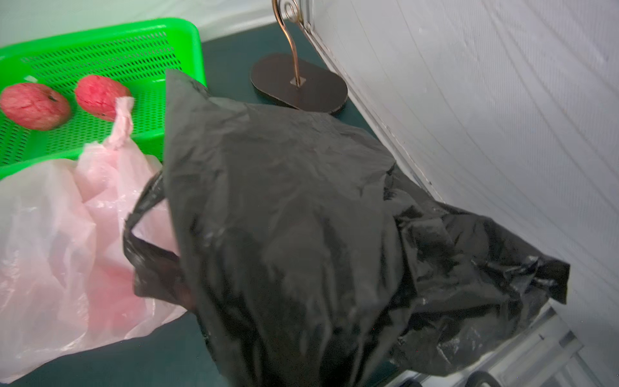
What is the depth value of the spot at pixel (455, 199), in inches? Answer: 14.2 inches
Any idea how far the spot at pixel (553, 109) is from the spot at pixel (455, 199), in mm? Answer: 173 millimeters
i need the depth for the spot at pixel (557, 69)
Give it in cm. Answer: 19.7 centimeters
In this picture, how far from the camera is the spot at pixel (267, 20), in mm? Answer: 580 millimeters
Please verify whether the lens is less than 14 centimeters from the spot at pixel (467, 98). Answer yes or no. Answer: no
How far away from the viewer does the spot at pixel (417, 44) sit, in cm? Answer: 32.5 centimeters
